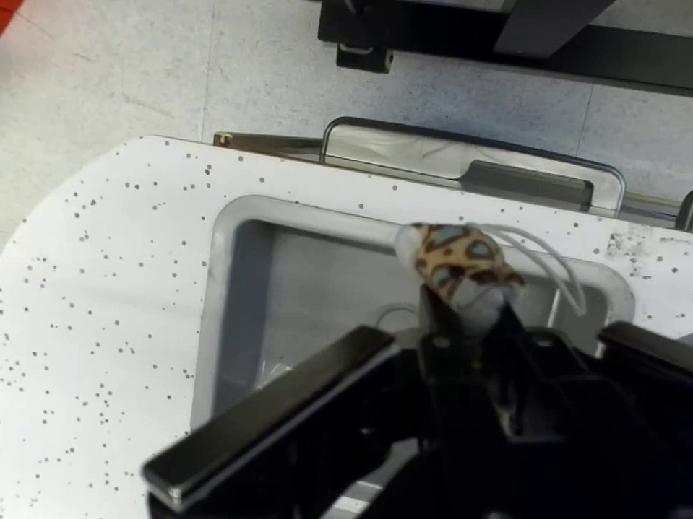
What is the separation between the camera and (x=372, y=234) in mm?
312

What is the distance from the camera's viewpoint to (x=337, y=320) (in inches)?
16.28

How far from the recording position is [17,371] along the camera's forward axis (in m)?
0.383

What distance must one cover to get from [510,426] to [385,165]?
1.069 feet

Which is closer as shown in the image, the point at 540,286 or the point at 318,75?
the point at 540,286

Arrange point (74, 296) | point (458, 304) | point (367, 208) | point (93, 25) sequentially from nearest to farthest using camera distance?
point (458, 304) < point (367, 208) < point (74, 296) < point (93, 25)

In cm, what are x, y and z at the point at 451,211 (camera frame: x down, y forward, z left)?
(-2.8, 30.2, -6.1)

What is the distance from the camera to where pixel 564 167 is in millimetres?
417

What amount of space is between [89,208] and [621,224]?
323mm

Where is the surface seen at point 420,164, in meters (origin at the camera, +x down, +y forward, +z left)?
(-0.077, 0.427, -0.060)

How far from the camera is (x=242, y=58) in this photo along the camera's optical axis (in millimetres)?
880

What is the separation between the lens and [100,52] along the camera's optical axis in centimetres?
92.2

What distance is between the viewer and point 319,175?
1.029ft

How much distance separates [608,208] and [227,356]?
30.9cm

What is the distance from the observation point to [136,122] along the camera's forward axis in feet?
3.095

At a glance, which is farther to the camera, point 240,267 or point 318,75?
point 318,75

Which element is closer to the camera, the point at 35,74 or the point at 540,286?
the point at 540,286

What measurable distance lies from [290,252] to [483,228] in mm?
162

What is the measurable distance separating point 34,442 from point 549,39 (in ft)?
2.208

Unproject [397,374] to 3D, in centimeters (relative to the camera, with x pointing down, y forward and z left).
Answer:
(2.7, 12.1, -1.2)

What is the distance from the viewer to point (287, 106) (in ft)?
2.907

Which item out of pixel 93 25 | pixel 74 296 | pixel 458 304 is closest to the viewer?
pixel 458 304

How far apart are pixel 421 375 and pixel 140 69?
0.945 m
